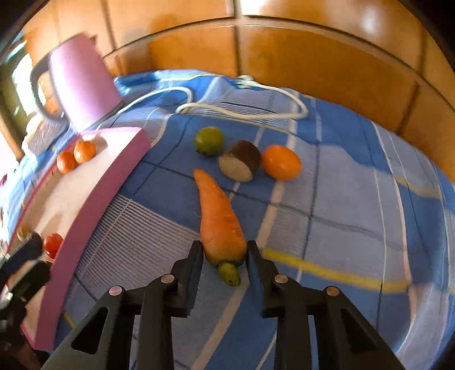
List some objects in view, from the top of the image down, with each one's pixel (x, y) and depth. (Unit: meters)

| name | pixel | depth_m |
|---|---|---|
| green lime | [209, 141] | 0.184 |
| brown cut vegetable | [239, 164] | 0.156 |

